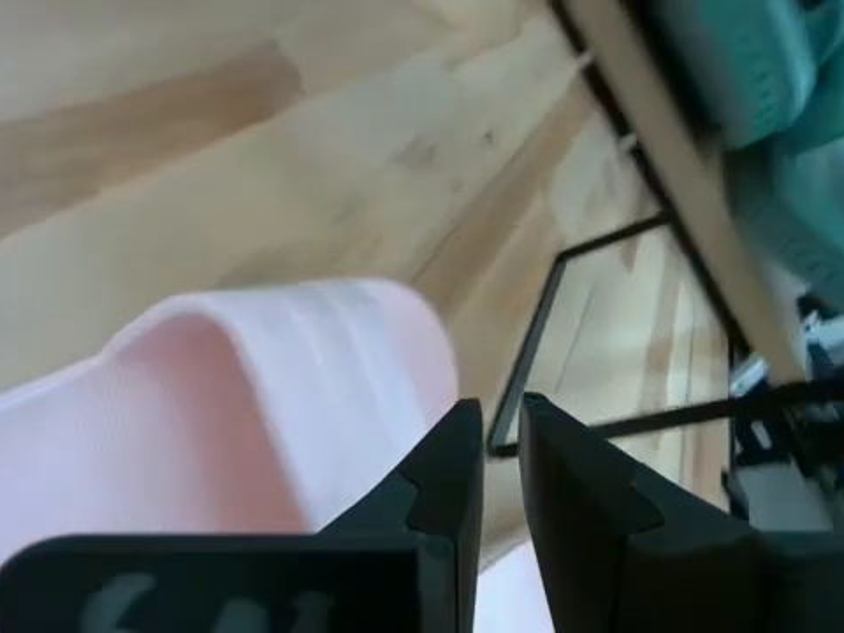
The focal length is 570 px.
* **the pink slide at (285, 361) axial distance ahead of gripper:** 0.041m.
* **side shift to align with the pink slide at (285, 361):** 0.052m left.
